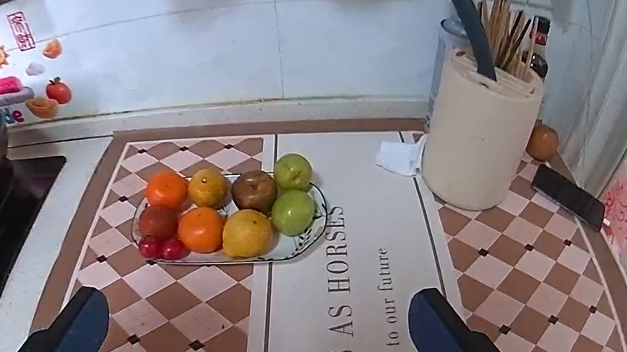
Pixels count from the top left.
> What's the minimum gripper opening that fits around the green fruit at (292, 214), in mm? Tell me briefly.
The estimated width of the green fruit at (292, 214) is 54 mm.
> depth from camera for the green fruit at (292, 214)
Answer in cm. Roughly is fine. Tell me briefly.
In camera coordinates, the green fruit at (292, 214) has a depth of 48 cm.
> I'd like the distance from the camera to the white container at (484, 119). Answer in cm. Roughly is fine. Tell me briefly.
From where the picture was taken, the white container at (484, 119) is about 41 cm away.
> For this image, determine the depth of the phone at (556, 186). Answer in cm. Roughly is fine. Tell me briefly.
From the viewpoint of this photo, the phone at (556, 186) is 50 cm away.
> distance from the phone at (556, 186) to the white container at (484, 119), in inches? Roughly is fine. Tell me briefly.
The straight-line distance between the phone at (556, 186) and the white container at (484, 119) is 10 in.
